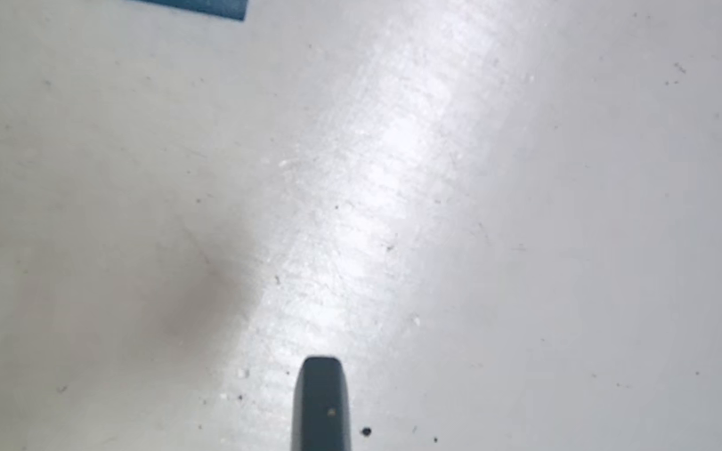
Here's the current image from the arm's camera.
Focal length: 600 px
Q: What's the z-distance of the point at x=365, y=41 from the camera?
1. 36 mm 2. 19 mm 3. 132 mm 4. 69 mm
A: 3.
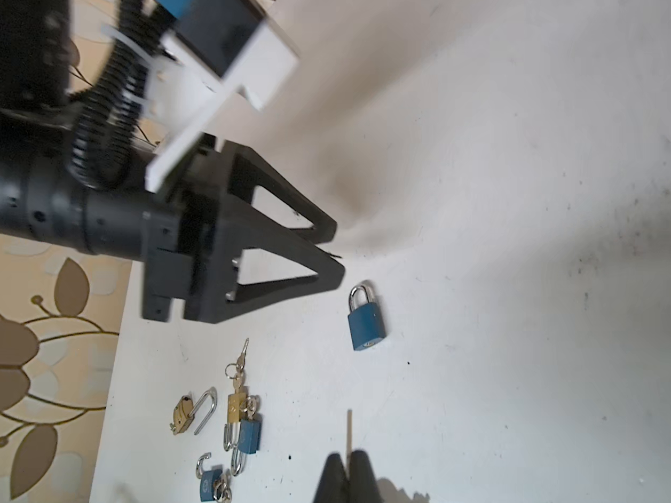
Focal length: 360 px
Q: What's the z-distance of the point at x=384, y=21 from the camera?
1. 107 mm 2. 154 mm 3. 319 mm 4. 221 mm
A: 3.
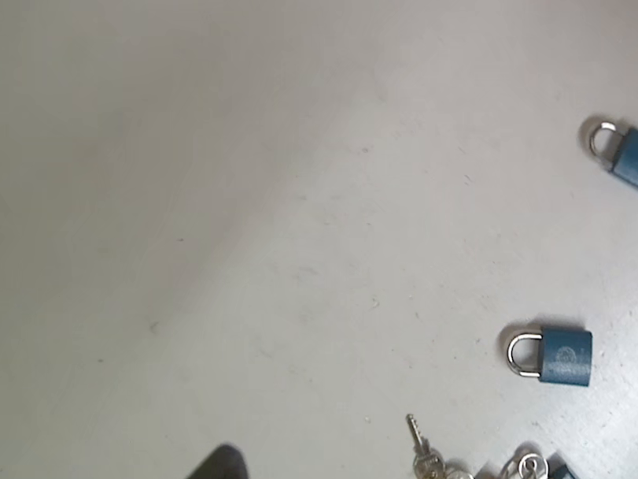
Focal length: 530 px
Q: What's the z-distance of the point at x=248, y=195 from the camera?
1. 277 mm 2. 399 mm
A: 1.
